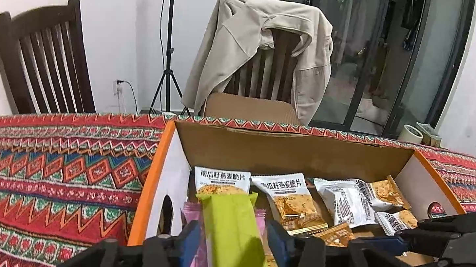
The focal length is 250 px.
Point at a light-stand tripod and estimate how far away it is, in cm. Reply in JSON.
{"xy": [169, 78], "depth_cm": 137.2}
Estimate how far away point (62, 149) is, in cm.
28.1
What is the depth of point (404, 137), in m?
1.71
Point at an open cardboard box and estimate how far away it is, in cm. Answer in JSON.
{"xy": [288, 147], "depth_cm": 26.2}
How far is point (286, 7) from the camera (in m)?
0.80
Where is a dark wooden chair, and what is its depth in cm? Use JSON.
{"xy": [43, 56], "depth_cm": 48.5}
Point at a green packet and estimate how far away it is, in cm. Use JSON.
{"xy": [236, 241], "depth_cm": 16.3}
